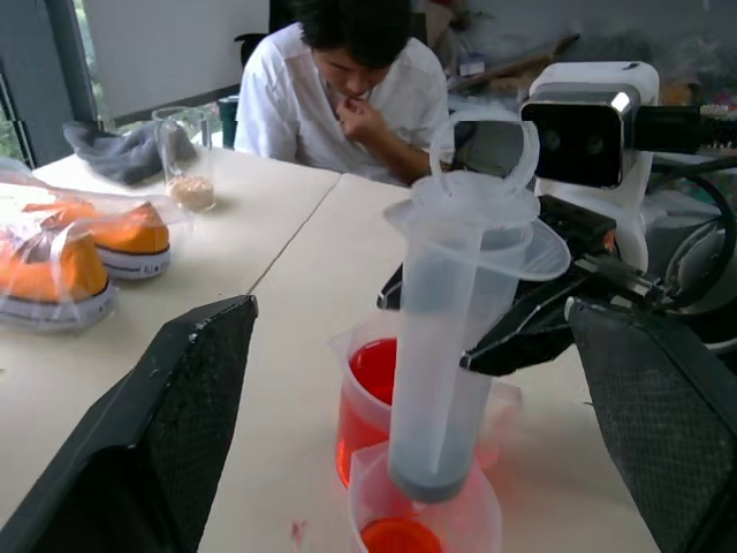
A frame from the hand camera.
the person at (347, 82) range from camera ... 88 centimeters
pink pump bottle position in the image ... pink pump bottle not visible
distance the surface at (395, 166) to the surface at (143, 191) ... 56 centimeters
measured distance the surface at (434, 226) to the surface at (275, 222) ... 48 centimeters
